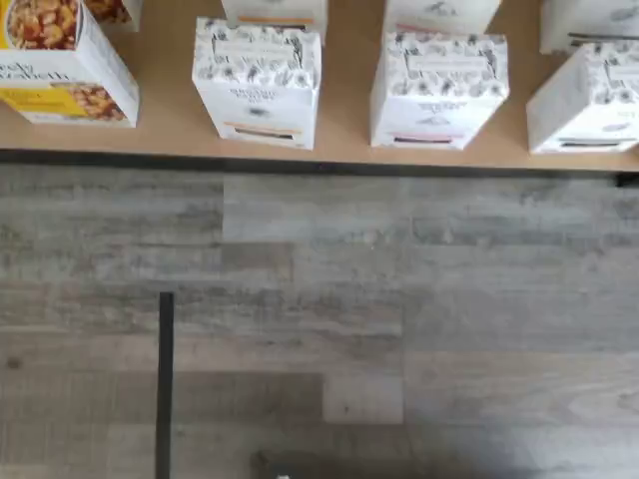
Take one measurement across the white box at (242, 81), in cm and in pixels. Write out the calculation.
Real size: about 12.3 cm
Edges: (193, 76), (318, 91)
Apparent size = sqrt((318 - 193)^2 + (91 - 76)^2) = 126 px
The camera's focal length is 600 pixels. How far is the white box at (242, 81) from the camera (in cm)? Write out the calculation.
Depth = focal length * real size / apparent size = 600 * 12.3 / 126 = 58.6 cm
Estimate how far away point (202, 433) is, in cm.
78.7
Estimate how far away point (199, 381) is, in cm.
79.7
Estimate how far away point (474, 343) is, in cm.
81.0
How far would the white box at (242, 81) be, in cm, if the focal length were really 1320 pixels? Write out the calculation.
Depth = focal length * real size / apparent size = 1320 * 12.3 / 126 = 128.9 cm
